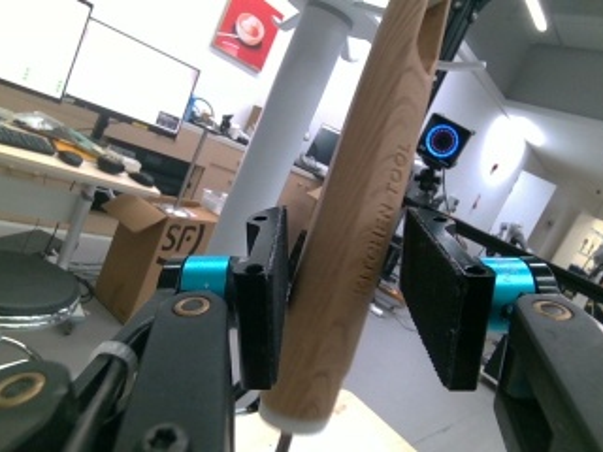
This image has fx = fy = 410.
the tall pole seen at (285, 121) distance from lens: 0.16 meters
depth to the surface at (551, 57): 5.40 meters
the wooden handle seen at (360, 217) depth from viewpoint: 0.10 meters
